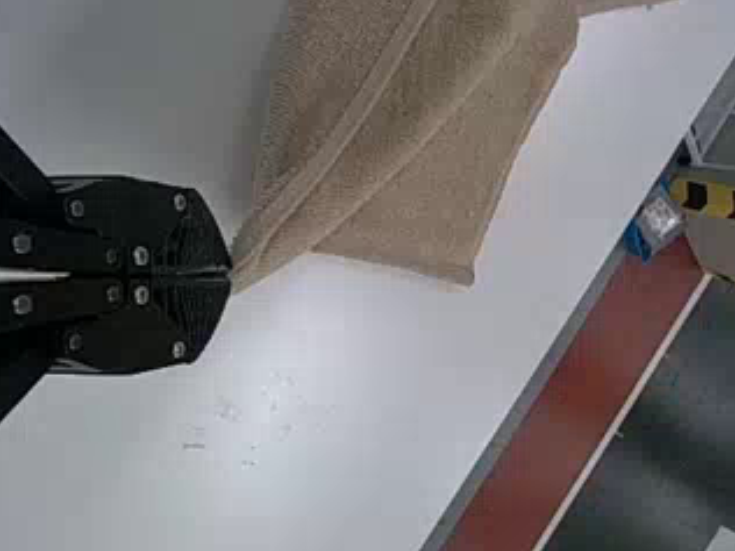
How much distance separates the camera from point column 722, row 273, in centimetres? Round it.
It's about 248 centimeters away.
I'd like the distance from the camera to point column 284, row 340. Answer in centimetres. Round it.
Point column 284, row 340 sits about 37 centimeters away.
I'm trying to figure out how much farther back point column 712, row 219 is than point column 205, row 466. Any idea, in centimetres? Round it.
Just about 169 centimeters.
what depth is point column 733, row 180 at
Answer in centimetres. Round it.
It's roughly 193 centimeters from the lens.
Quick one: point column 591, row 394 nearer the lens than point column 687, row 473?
Yes
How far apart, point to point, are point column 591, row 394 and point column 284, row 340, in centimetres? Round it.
I'd say 241 centimeters.
